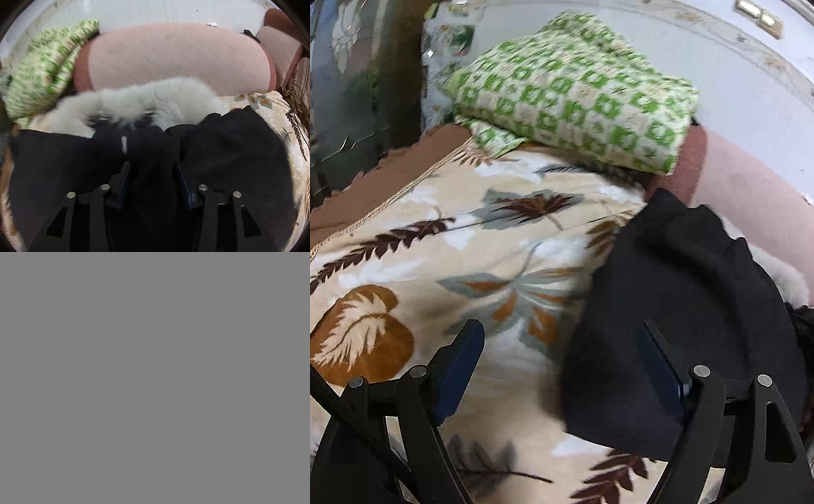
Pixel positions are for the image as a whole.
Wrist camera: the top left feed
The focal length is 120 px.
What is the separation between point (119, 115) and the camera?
180 mm

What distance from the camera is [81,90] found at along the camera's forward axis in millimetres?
299

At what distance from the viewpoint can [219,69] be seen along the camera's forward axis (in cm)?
25.1

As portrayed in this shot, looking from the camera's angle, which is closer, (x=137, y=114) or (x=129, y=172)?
(x=129, y=172)

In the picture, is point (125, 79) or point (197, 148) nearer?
point (197, 148)

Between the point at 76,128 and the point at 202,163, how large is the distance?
0.177 m

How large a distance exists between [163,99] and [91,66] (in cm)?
25.8

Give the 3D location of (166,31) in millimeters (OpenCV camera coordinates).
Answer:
(35, -277, 234)

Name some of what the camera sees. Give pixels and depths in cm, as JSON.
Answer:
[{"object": "pink bolster cushion", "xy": [174, 57], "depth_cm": 24.8}, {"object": "coat", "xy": [233, 147], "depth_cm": 11.2}, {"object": "white fur collar", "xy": [147, 100], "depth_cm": 17.1}]

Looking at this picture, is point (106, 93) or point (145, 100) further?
point (106, 93)

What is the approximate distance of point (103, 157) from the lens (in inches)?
4.46

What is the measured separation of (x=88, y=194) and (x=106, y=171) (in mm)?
41

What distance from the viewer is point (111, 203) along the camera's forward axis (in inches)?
2.56

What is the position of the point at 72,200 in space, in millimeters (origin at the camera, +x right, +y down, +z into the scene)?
(-54, 45, 57)

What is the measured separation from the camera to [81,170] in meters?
0.103

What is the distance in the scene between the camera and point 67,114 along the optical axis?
0.158 metres

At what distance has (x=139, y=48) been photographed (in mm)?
245

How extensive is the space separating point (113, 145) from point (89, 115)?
3.60 inches
